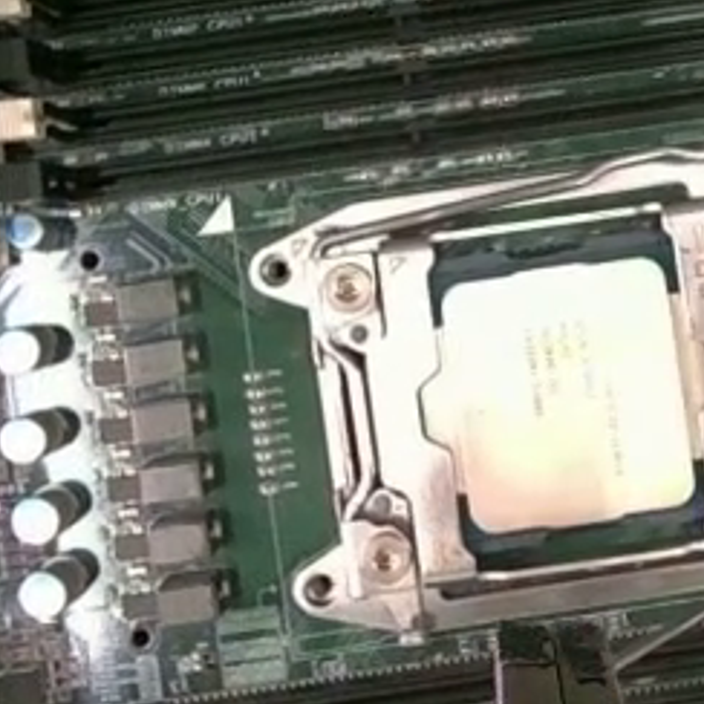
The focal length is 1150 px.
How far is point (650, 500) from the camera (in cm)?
19.3
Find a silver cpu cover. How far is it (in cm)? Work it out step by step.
Location: (564, 353)
Opposite edges: (521, 181), (593, 611)
Apparent size = √((593 - 521)² + (611 - 181)²) = 436 px
Actual size ≈ 7.6 cm
Distance = focal length · actual size / apparent size = 1150 · 7.6 / 436 = 20.0 cm
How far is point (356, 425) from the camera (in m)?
0.195
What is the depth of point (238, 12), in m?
0.202
